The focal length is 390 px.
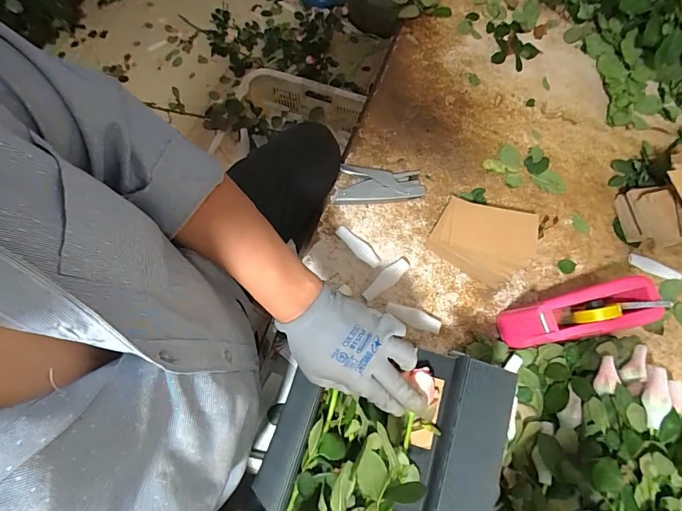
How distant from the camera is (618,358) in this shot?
596 mm

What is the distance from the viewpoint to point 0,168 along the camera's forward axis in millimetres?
204

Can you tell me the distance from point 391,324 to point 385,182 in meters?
0.323

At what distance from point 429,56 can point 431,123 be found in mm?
145

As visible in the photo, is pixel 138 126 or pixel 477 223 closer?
pixel 138 126

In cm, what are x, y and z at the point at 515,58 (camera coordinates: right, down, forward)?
(35.5, -40.2, 76.8)

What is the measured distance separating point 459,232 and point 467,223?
19 mm

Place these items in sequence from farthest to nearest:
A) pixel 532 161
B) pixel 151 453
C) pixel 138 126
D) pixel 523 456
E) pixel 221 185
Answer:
1. pixel 532 161
2. pixel 523 456
3. pixel 221 185
4. pixel 138 126
5. pixel 151 453

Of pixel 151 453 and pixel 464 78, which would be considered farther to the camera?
pixel 464 78

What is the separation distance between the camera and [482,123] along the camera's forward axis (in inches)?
28.55

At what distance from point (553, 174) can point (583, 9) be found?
1.300ft

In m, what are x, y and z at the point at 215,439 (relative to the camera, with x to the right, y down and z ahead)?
(-0.103, 0.152, 0.333)

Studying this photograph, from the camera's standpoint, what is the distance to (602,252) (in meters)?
0.658

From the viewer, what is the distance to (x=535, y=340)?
0.556m

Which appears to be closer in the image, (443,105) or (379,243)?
(379,243)

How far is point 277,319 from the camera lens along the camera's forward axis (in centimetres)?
40.1

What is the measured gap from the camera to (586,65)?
765 mm

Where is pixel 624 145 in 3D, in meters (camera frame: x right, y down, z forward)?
(0.543, -0.212, 0.718)

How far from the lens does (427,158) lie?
708 mm

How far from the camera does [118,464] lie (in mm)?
235

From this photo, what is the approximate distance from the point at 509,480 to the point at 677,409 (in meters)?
0.274

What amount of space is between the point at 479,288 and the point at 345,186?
28.4 cm

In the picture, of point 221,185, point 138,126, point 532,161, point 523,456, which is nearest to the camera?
point 138,126
